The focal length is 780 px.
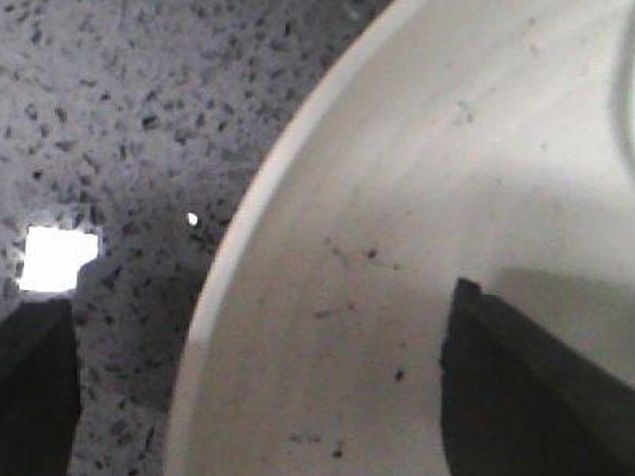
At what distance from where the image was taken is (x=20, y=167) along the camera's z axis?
12.9 cm

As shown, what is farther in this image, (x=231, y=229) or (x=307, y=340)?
(x=307, y=340)

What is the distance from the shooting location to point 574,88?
12.5cm

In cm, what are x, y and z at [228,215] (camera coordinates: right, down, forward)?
(-1.5, -0.4, 13.1)

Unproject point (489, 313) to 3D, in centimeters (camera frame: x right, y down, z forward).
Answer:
(2.3, 1.0, 11.1)

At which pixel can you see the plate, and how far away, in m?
(384, 300), 0.132 m

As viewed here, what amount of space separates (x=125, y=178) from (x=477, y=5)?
6.2 centimetres

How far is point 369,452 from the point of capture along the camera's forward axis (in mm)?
137

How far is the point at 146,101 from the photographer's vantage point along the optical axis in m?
0.128

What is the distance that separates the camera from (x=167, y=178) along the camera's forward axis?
0.130 meters

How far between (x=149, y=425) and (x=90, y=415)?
10 millimetres

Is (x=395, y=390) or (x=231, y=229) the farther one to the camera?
(x=395, y=390)

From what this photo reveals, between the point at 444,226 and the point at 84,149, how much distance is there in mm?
61

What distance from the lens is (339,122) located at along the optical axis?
108 mm

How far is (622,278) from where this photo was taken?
0.134 meters

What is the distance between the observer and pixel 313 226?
4.82 inches

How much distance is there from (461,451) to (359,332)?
0.087ft
